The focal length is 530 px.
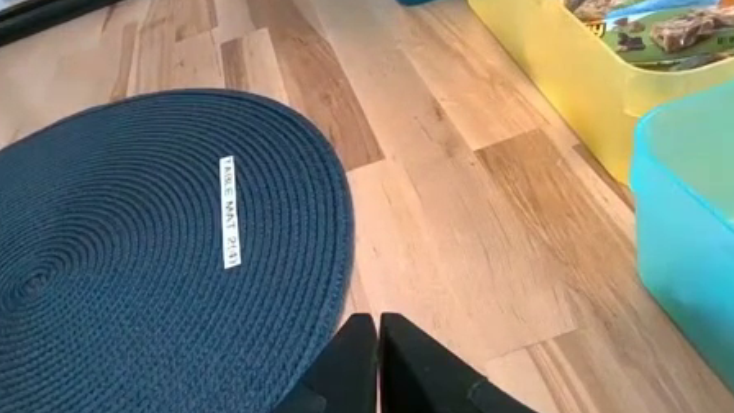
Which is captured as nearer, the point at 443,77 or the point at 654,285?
the point at 654,285

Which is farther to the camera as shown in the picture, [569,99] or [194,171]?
[194,171]

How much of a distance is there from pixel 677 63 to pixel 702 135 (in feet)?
0.381

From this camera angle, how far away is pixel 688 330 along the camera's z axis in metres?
0.202

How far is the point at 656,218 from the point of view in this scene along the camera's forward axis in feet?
0.636

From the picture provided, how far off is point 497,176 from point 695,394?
13.1cm

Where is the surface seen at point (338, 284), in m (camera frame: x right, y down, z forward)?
(-0.013, 0.036, 0.254)

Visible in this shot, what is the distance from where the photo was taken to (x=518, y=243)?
252mm

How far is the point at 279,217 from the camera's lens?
29.5 cm

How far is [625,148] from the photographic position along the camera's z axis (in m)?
0.245

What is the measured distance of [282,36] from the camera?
0.453m

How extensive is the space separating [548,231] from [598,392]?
78 millimetres

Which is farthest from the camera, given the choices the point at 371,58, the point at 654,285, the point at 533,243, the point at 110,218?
the point at 371,58

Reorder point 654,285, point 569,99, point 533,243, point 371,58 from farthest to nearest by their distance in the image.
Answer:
point 371,58 > point 569,99 > point 533,243 > point 654,285

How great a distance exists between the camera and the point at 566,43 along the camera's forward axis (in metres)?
0.267

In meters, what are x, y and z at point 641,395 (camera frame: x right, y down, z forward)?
(0.094, 0.065, 0.193)

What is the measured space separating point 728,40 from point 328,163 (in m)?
0.211

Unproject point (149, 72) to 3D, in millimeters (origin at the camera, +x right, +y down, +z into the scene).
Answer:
(-185, -114, 463)

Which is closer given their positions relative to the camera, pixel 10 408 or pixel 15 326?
pixel 10 408

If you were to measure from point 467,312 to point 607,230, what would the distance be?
72 millimetres

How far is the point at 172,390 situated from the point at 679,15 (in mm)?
316

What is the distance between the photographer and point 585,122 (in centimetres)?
27.8

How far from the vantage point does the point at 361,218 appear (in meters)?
0.283
